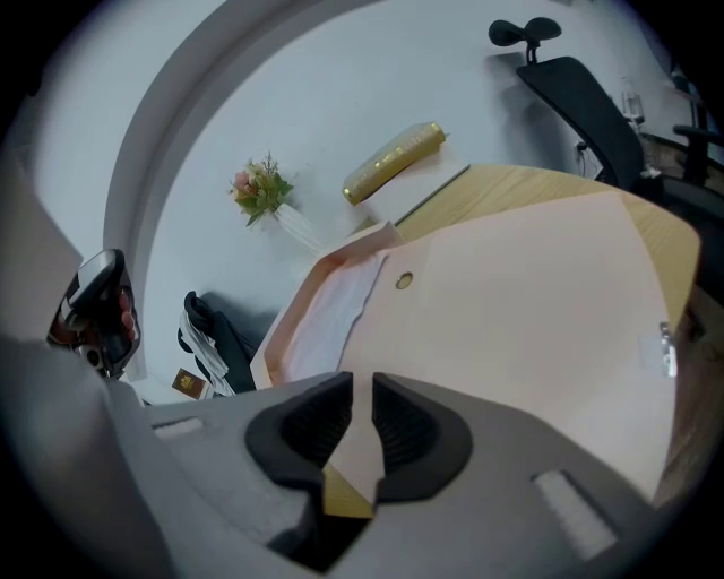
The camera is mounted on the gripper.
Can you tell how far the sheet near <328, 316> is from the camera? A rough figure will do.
Its depth is about 32 centimetres.
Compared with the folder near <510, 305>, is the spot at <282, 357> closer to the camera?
No
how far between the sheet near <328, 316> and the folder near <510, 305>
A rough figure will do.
My estimate is 28 centimetres.
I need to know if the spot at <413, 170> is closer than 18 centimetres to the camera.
No
